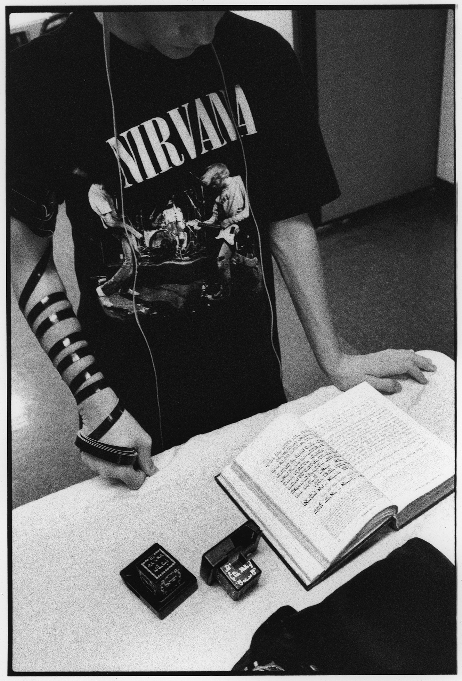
**Question:** The short sleeve at pixel x=30, y=154 is how far from the tefillin strap coil on arm at pixel x=69, y=359?
**Answer:** 26.1 cm.

**Question:** Taking 100 cm as the threshold, is the short sleeve at pixel x=30, y=154 beyond it from the camera? Answer yes or no.
**Answer:** No.

**Question:** Is the tefillin strap coil on arm at pixel x=69, y=359 at less than 200 cm from the camera? Answer yes or no.
**Answer:** Yes.

**Question:** What distance separates the open book at pixel x=337, y=478 from the camera?
**Answer:** 85.1 cm.

